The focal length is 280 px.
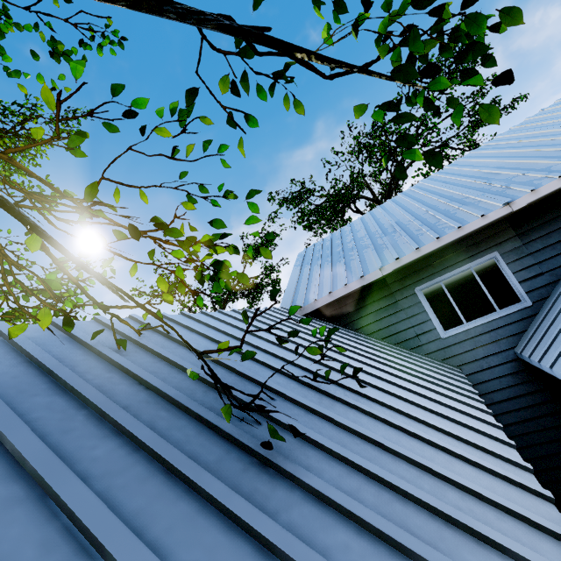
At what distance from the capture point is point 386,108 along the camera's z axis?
2.04m

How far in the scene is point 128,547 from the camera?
3.70 feet

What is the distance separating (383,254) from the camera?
7.79 m

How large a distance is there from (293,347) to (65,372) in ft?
10.5

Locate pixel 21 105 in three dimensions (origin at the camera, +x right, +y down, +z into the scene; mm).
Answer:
(-8066, -5445, 8734)

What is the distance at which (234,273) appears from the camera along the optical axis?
3359 mm

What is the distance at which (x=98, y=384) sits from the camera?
87.1 inches

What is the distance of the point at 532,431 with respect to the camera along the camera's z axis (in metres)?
6.21

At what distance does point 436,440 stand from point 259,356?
85.9 inches

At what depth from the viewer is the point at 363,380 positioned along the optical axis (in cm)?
393

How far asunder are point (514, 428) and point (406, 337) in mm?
2884

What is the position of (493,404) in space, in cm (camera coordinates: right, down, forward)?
(497, 289, 653)

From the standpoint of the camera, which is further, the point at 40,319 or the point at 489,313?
the point at 489,313

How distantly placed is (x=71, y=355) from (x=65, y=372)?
17.0 inches

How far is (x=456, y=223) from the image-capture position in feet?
22.0

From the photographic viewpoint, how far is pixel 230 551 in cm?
127

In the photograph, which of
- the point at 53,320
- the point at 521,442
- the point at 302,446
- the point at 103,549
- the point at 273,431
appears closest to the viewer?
the point at 103,549

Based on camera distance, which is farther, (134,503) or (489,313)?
(489,313)

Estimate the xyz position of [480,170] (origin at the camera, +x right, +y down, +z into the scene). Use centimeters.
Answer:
(629, -345, 880)

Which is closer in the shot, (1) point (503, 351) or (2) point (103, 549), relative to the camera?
(2) point (103, 549)

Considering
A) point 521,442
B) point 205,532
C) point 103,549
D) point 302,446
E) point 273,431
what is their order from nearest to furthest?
point 103,549, point 205,532, point 273,431, point 302,446, point 521,442

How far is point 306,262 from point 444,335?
6.08 metres

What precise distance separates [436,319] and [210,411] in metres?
6.68
